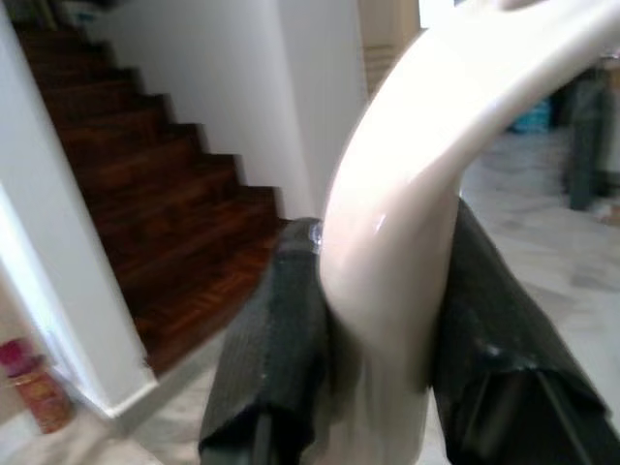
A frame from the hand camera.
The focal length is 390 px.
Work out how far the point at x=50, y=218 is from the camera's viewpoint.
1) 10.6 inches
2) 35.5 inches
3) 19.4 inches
2
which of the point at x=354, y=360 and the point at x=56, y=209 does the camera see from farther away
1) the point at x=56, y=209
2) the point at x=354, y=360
1
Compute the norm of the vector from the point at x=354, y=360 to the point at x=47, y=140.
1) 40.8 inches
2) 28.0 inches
1
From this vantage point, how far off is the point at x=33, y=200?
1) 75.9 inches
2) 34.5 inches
2
